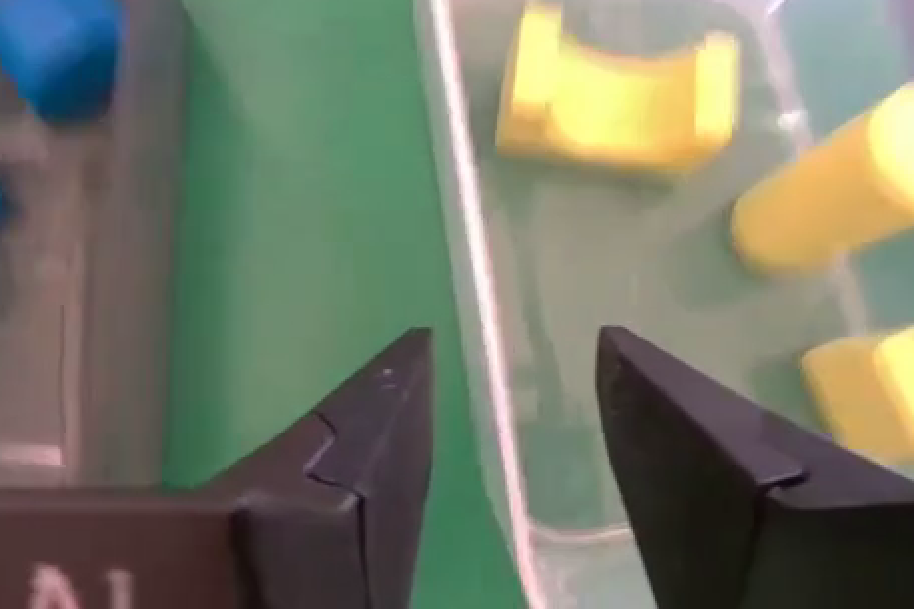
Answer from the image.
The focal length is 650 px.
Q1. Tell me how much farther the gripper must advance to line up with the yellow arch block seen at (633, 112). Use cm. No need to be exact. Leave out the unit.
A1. 10

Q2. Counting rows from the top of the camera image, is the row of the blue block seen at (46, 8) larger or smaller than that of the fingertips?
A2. smaller

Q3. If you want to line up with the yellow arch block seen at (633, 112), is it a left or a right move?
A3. right

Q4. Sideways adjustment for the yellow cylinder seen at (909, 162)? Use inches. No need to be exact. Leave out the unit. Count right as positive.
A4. 4

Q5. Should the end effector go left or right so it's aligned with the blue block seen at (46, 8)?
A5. left

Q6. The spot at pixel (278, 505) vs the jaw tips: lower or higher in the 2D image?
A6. lower

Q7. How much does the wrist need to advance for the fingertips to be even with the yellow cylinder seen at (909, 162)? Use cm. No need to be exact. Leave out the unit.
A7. 4

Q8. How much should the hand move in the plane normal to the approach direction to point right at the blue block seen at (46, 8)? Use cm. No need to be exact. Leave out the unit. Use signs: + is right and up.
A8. (-12, 6)

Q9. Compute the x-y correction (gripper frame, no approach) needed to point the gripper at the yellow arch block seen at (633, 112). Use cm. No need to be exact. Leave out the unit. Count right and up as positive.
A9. (4, 3)

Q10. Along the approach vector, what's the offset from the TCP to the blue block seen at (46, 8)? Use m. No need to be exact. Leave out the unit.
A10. 0.08

